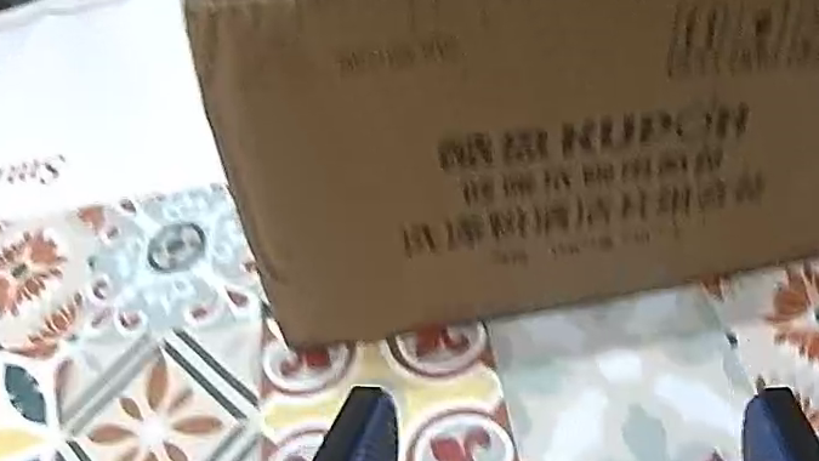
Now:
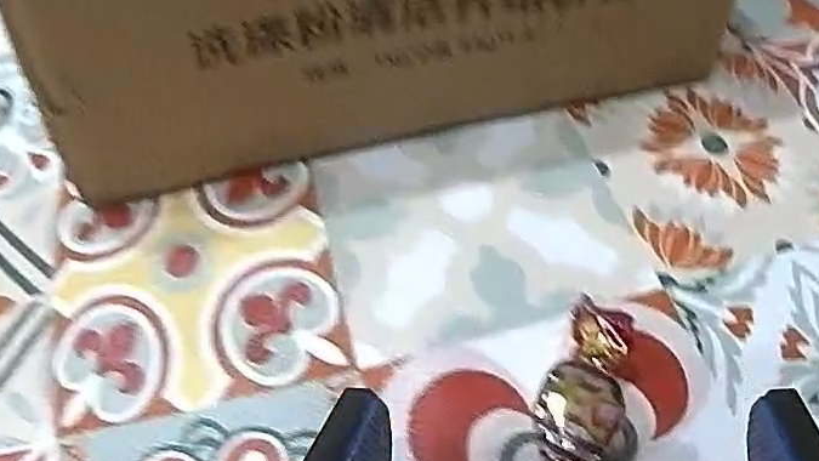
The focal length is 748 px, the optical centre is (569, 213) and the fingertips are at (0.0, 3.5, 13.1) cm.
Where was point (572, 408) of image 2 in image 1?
out of view
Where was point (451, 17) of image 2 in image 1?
[615, 218]
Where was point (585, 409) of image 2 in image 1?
out of view
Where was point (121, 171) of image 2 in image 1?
[325, 324]
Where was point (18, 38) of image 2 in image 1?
[248, 217]
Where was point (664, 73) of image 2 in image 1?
[786, 252]
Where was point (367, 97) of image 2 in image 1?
[538, 274]
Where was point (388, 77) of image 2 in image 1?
[560, 261]
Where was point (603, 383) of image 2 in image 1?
out of view
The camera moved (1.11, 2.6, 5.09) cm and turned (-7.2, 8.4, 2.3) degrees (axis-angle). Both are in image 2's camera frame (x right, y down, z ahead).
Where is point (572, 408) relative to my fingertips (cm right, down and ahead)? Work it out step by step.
In image 1: out of view, so can't triangulate
Estimated depth ≈ 17.3 cm
Right of the camera = (x - centre x) × depth / focal length = (572 - 569) × 17.3 / 748 = 0.1 cm
Down from the camera = (y - centre y) × depth / focal length = (408 - 213) × 17.3 / 748 = 4.5 cm
From the fingertips = (right, down, depth) - fingertips = (0.1, 4.5, 17.3) - (0.0, 3.5, 13.1) = (0.1, 1.0, 4.2) cm
Is that point where the fingertips would close? no
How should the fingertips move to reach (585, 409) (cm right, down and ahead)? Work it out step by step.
In image 1: out of view, so can't triangulate
Estimated depth ≈ 17.3 cm
Right of the camera = (x - centre x) × depth / focal length = (585 - 569) × 17.3 / 748 = 0.4 cm
Down from the camera = (y - centre y) × depth / focal length = (409 - 213) × 17.3 / 748 = 4.5 cm
From the fingertips = (right, down, depth) - fingertips = (0.4, 4.5, 17.3) - (0.0, 3.5, 13.1) = (0.4, 1.0, 4.2) cm
Is that point where the fingertips would close? no
